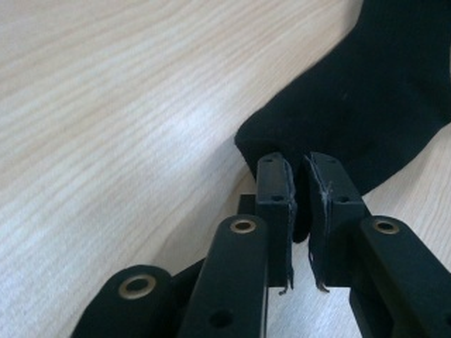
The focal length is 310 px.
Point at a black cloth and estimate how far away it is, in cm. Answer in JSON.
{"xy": [365, 107], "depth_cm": 18.1}
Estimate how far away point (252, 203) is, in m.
0.090
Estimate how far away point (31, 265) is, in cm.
10.3
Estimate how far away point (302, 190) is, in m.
0.098
